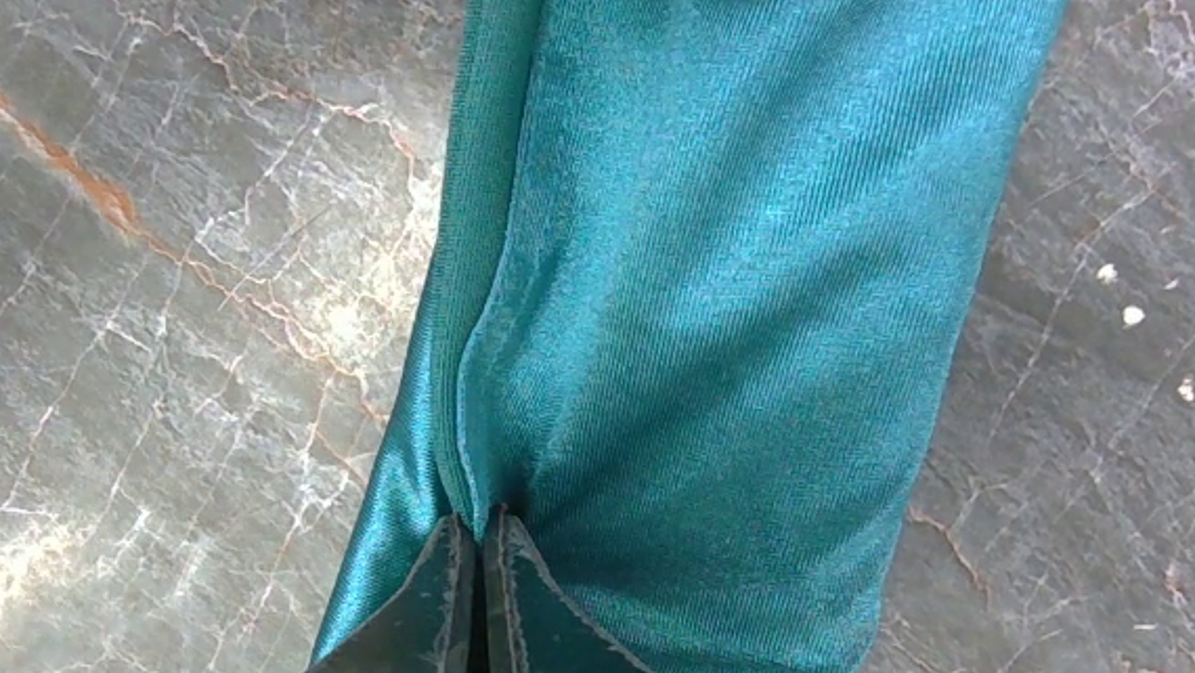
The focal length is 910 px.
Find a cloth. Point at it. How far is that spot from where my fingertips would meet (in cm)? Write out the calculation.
Where the fingertips would meet: pixel (482, 535), depth ≈ 15.0 cm
Cloth: pixel (747, 89), depth ≈ 13.4 cm
Ahead = object depth − fingertip depth = 13.4 − 15.0 = -1.6 cm
Right of the fingertips ≈ 3.9 cm
Down from the fingertips ≈ -6.8 cm
Total distance = √(ahead² + right² + down²) = √((-1.6)² + 3.9² + (-6.8)²) = 8.0 cm
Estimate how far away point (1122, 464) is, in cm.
13.6
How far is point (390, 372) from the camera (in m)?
0.157
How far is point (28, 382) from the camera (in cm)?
17.1
